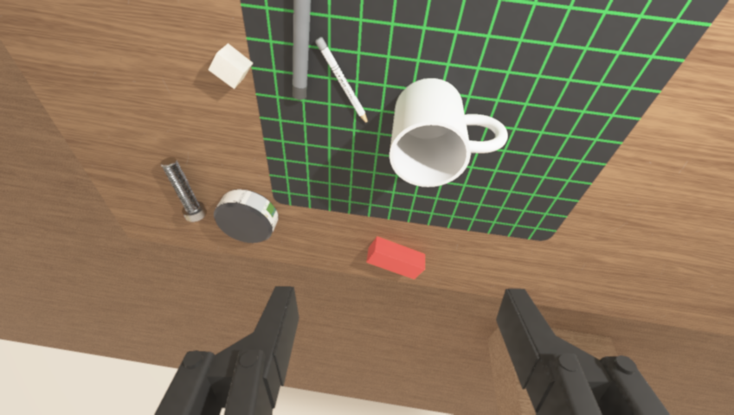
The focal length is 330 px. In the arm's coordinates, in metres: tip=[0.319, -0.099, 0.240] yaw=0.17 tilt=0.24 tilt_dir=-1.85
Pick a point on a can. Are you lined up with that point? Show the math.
Can: pixel (246, 216)
Where the gripper would land: (413, 42)
Error right in the image ≈ -0.208 m
Error up in the image ≈ -0.223 m
Image right, in the arm's axes = (cos(yaw), sin(yaw)) = (cos(0.17), sin(0.17)) = (0.986, 0.169)
Image up, in the arm's axes = (-sin(yaw), cos(yaw)) = (-0.169, 0.986)
Move = error right * image right + error up * image up = -0.208 * (0.986, 0.169) + (-0.223) * (-0.169, 0.986) = (-0.167, -0.255) m
New position = tip + move = (0.319, -0.099) + (-0.167, -0.255) = (0.152, -0.354) m
Length of the move = sqrt((-0.167)^2 + (-0.255)^2) = 0.305 m
Lined up (within 0.02 m)? 0.305 >= 0.02, so no
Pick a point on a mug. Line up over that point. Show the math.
Mug: pixel (434, 143)
Where the gripper would land: (413, 42)
Error right in the image ≈ 0.033 m
Error up in the image ≈ -0.098 m
Image right, in the arm's axes = (cos(yaw), sin(yaw)) = (cos(0.17), sin(0.17)) = (0.986, 0.169)
Image up, in the arm's axes = (-sin(yaw), cos(yaw)) = (-0.169, 0.986)
Move = error right * image right + error up * image up = 0.033 * (0.986, 0.169) + (-0.098) * (-0.169, 0.986) = (0.049, -0.091) m
New position = tip + move = (0.319, -0.099) + (0.049, -0.091) = (0.368, -0.190) m
Length of the move = sqrt(0.049^2 + (-0.091)^2) = 0.103 m
Lined up before moving (within 0.02 m)? 0.103 >= 0.02, so no
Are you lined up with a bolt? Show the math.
Bolt: pixel (183, 190)
Where the gripper would land: (413, 42)
Error right in the image ≈ -0.296 m
Error up in the image ≈ -0.197 m
Image right, in the arm's axes = (cos(yaw), sin(yaw)) = (cos(0.17), sin(0.17)) = (0.986, 0.169)
Image up, in the arm's axes = (-sin(yaw), cos(yaw)) = (-0.169, 0.986)
Move = error right * image right + error up * image up = -0.296 * (0.986, 0.169) + (-0.197) * (-0.169, 0.986) = (-0.259, -0.244) m
New position = tip + move = (0.319, -0.099) + (-0.259, -0.244) = (0.060, -0.343) m
Length of the move = sqrt((-0.259)^2 + (-0.244)^2) = 0.356 m
Lined up (within 0.02 m)? 0.356 >= 0.02, so no
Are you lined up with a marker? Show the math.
Marker: pixel (300, 47)
Where the gripper would land: (413, 42)
Error right in the image ≈ -0.104 m
Error up in the image ≈ -0.003 m
Image right, in the arm's axes = (cos(yaw), sin(yaw)) = (cos(0.17), sin(0.17)) = (0.986, 0.169)
Image up, in the arm's axes = (-sin(yaw), cos(yaw)) = (-0.169, 0.986)
Move = error right * image right + error up * image up = -0.104 * (0.986, 0.169) + (-0.003) * (-0.169, 0.986) = (-0.102, -0.021) m
New position = tip + move = (0.319, -0.099) + (-0.102, -0.021) = (0.217, -0.120) m
Length of the move = sqrt((-0.102)^2 + (-0.021)^2) = 0.104 m
Lined up (within 0.02 m)? 0.104 >= 0.02, so no
